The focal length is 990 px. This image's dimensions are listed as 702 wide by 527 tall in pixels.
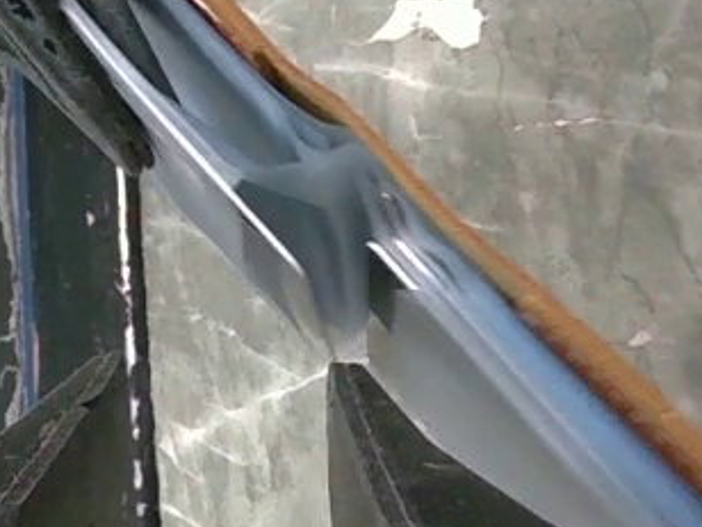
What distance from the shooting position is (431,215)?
0.410ft

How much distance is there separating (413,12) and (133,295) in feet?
0.44

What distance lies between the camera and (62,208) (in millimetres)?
349

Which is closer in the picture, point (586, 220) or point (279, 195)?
point (279, 195)

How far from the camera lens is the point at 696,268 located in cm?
19.9

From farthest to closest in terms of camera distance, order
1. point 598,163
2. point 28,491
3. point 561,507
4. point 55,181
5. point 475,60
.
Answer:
point 55,181 → point 475,60 → point 598,163 → point 561,507 → point 28,491

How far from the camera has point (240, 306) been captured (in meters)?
0.29

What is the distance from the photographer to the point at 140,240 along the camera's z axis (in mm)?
321

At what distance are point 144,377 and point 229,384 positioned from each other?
4.1 centimetres

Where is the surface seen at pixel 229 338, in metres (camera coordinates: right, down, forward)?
(-0.036, 0.022, 0.288)

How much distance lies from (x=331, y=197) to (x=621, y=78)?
108mm

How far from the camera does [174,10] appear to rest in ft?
0.44

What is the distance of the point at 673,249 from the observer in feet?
0.66

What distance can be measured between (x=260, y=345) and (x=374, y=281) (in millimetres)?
155

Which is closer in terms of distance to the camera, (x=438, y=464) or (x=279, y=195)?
(x=438, y=464)

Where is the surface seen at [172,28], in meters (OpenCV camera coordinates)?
(-0.025, -0.033, 0.136)

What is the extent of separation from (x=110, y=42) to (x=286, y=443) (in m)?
0.16

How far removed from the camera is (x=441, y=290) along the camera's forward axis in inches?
4.75

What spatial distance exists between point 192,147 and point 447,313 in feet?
0.13

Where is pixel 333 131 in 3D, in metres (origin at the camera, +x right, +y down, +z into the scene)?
(-0.003, -0.017, 0.128)

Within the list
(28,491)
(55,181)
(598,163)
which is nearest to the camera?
(28,491)

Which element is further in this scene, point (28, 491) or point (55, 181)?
point (55, 181)

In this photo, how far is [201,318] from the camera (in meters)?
0.30
